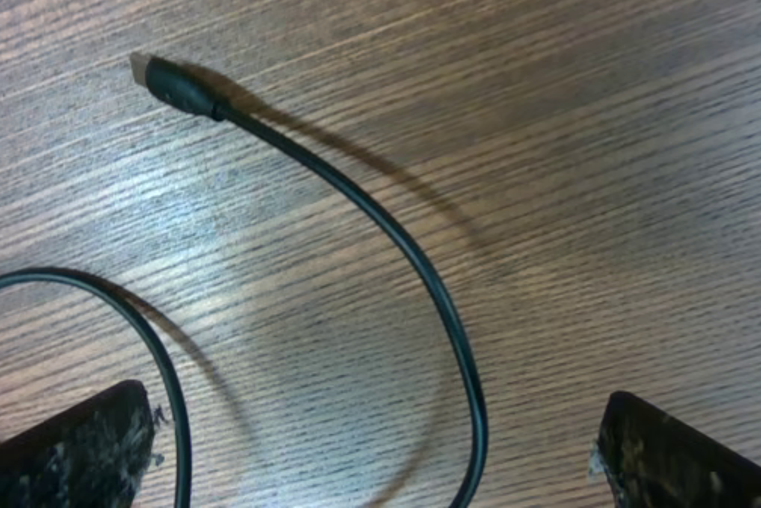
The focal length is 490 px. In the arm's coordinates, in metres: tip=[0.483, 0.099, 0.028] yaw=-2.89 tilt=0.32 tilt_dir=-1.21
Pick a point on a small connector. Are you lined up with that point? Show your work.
Small connector: at (172, 83)
Where the gripper would land: (384, 342)
Offset right in the picture ≈ -0.051 m
Offset up in the picture ≈ 0.066 m
Picture right, in the arm's axes = (cos(yaw), sin(yaw)) = (cos(-2.89), sin(-2.89)) = (-0.969, -0.249)
Picture up, in the arm's axes = (-sin(yaw), cos(yaw)) = (0.249, -0.969)
Move = offset right × picture right + offset up × picture up = -0.051 × (-0.969, -0.249) + 0.066 × (0.249, -0.969) = (0.066, -0.051) m
New position = tip + move = (0.483, 0.099) + (0.066, -0.051) = (0.549, 0.048) m
Length of the move = √(0.066² + (-0.051)²) = 0.083 m
Lined up (within 0.02 m)? 0.083 ≥ 0.02, so no
